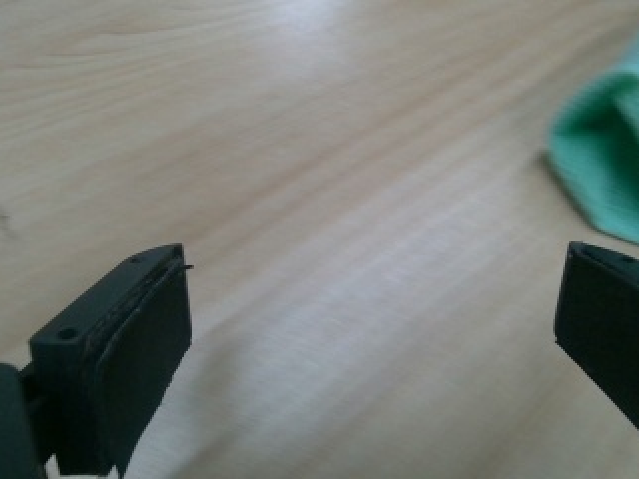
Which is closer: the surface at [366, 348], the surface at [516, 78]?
The surface at [366, 348].
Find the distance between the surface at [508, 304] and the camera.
5.3 in.
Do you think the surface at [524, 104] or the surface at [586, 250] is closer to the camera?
The surface at [586, 250].
